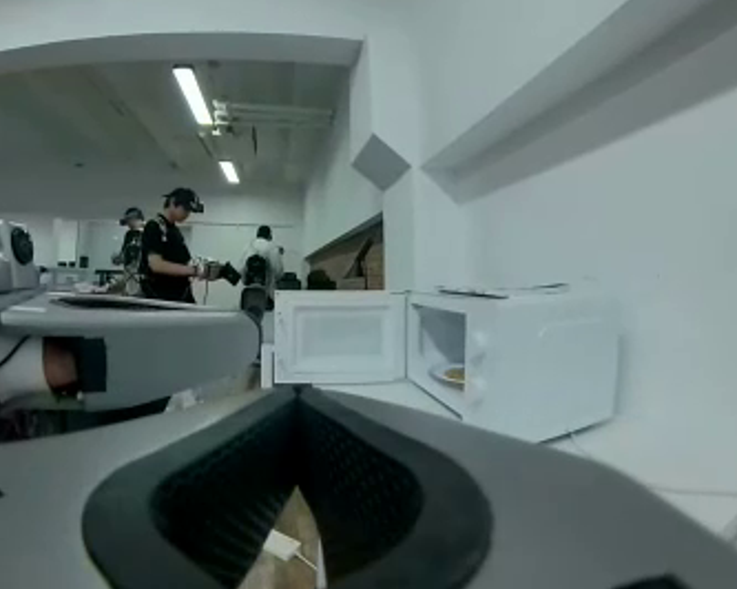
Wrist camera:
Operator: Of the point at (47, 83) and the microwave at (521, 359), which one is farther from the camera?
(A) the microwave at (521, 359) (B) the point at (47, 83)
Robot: B
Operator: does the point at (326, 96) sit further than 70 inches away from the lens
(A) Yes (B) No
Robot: A
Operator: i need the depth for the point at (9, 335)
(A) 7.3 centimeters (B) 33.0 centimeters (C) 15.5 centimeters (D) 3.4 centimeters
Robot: A
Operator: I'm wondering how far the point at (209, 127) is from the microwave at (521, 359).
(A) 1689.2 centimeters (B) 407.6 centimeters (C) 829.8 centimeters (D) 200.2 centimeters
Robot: B
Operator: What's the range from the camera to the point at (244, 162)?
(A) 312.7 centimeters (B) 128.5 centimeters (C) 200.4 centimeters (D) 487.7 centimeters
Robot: D
